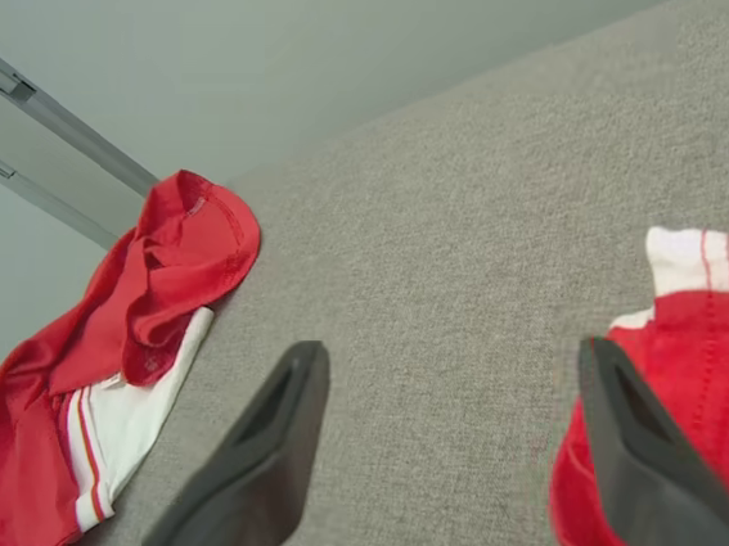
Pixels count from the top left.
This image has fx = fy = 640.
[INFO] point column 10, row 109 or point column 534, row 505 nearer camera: point column 534, row 505
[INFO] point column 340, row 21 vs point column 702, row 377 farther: point column 340, row 21
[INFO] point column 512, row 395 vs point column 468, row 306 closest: point column 512, row 395
